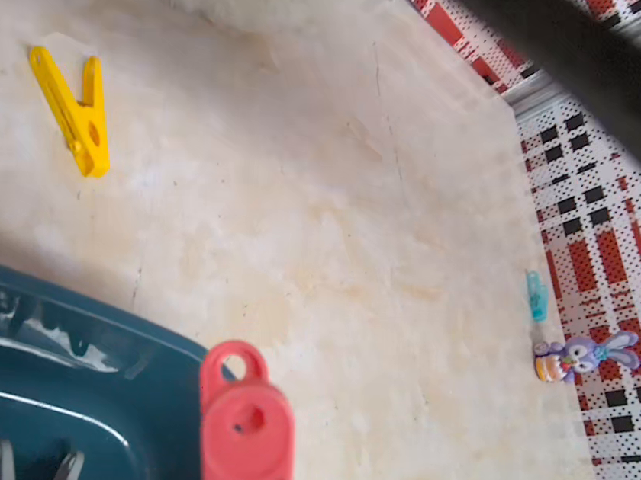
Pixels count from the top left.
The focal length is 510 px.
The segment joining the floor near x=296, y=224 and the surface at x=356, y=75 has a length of 18.5 cm.
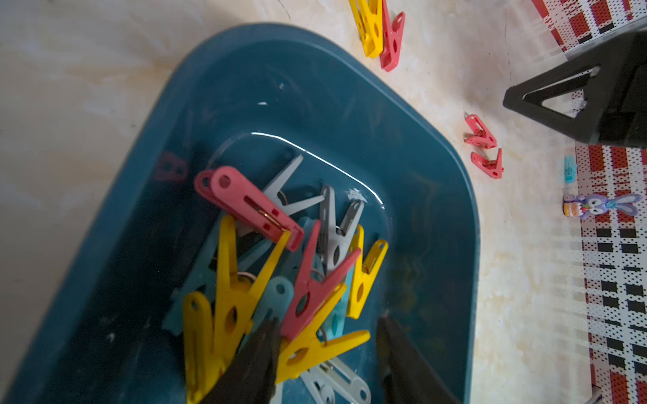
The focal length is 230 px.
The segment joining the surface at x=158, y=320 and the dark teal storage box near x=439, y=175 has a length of 16.1 cm.
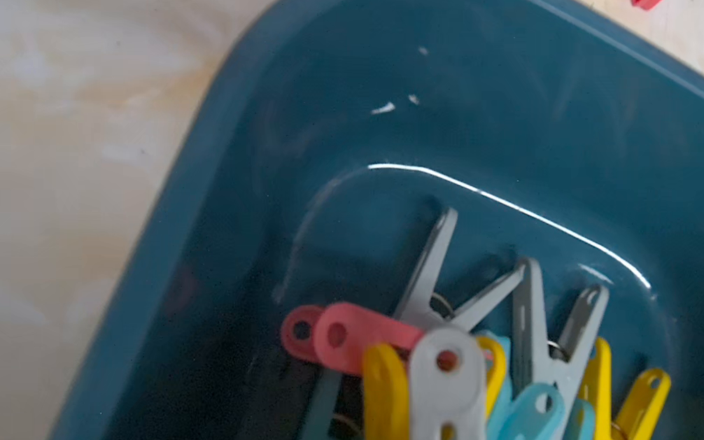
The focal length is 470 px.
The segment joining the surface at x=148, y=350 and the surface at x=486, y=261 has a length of 10.1 cm.
